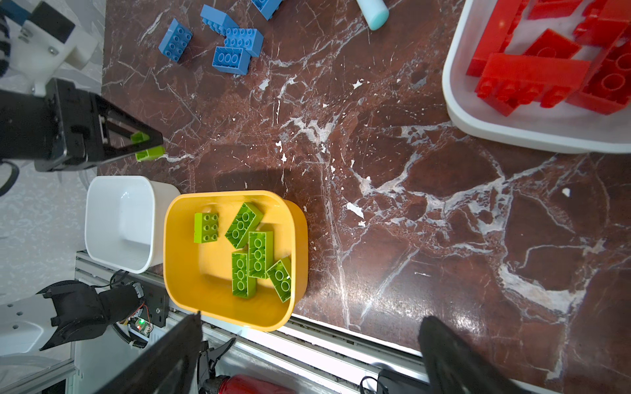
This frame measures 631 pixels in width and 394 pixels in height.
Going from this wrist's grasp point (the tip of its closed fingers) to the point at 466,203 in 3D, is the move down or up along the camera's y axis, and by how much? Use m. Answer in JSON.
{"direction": "up", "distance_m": 0.046}

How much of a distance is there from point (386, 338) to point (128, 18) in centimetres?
84.1

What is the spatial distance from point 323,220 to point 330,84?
0.18 meters

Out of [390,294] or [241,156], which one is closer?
[390,294]

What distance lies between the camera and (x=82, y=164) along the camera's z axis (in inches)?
8.57

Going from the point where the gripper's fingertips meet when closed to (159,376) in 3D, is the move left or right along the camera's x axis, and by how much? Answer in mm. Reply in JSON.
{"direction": "left", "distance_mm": 45}

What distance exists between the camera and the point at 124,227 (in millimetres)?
520

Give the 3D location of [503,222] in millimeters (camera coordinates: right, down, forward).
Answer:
(203, 23, 229)

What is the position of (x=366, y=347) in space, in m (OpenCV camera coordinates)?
(0.079, 0.184, 0.293)

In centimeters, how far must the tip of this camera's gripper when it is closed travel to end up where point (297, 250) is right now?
17.5

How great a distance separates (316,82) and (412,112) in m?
0.14

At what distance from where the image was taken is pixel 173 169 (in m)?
0.46

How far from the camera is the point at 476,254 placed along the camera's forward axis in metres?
0.24

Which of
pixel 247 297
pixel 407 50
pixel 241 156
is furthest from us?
pixel 241 156

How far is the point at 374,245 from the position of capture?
0.932 feet

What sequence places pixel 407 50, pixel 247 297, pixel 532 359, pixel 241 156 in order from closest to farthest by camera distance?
pixel 532 359 → pixel 407 50 → pixel 247 297 → pixel 241 156

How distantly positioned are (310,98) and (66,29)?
10.61 inches

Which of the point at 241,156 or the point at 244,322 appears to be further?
the point at 241,156

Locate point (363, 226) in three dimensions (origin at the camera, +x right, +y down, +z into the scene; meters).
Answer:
(0.074, 0.034, 0.291)

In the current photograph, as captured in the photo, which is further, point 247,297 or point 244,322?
point 247,297

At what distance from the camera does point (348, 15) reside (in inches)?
12.10

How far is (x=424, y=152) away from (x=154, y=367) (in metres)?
0.29

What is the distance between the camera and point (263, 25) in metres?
0.37

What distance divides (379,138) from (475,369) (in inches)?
10.04

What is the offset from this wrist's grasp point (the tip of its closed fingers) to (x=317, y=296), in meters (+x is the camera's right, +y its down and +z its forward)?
(0.016, 0.080, 0.221)

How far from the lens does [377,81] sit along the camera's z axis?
0.29 metres

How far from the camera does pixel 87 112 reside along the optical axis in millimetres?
216
